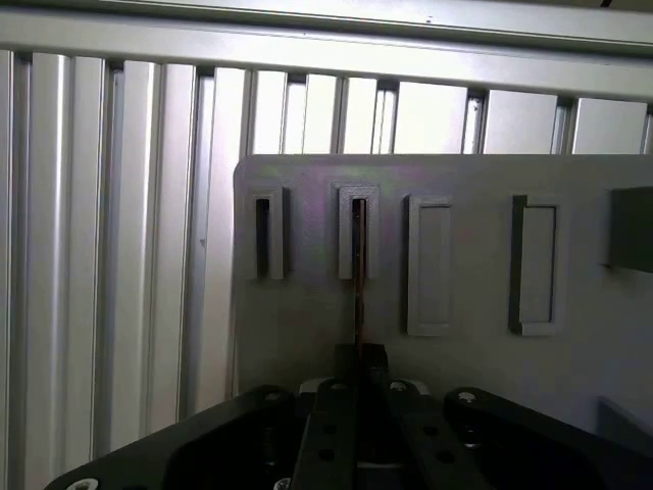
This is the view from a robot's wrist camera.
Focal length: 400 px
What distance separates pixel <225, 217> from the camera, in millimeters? approx. 179 millimeters
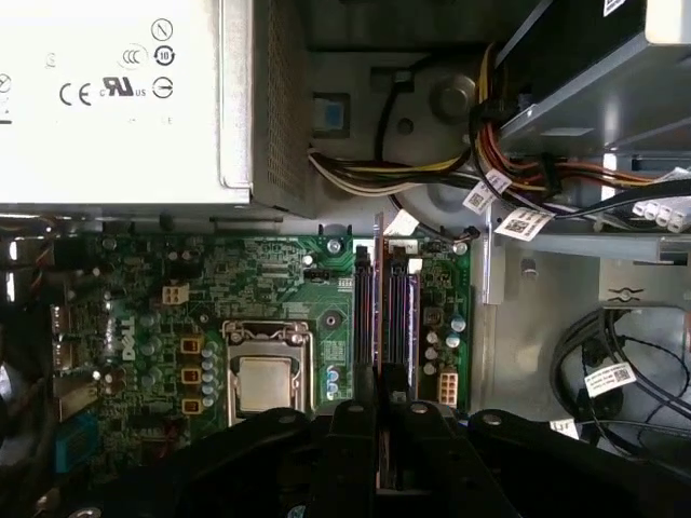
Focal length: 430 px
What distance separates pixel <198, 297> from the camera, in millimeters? approx. 251 millimeters
